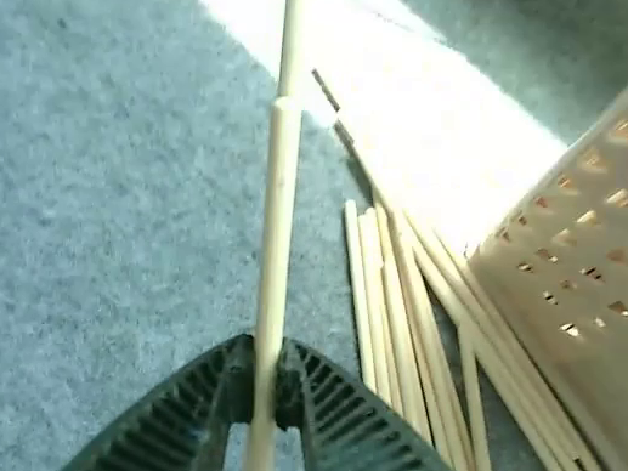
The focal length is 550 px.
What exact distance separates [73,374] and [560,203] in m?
0.207

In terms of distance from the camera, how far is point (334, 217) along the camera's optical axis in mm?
275

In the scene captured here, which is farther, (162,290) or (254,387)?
(162,290)

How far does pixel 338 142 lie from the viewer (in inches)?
11.56

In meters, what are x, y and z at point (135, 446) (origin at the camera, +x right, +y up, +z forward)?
(-0.029, -0.034, 0.088)

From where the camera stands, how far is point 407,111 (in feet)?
1.011

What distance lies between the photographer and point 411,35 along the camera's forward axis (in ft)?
1.081

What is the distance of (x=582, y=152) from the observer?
0.191 meters

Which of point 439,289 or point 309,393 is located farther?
point 439,289

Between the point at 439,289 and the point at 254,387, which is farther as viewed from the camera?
the point at 439,289

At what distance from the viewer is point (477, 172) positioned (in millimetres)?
298

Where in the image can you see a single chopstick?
(278, 197)

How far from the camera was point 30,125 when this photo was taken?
27.0 centimetres

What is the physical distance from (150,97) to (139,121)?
0.016m

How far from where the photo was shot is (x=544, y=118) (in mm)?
319

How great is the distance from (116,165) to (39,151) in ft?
0.122

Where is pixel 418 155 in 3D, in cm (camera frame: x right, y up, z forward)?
(5.6, 4.3, 29.7)

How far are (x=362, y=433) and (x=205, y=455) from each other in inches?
1.06
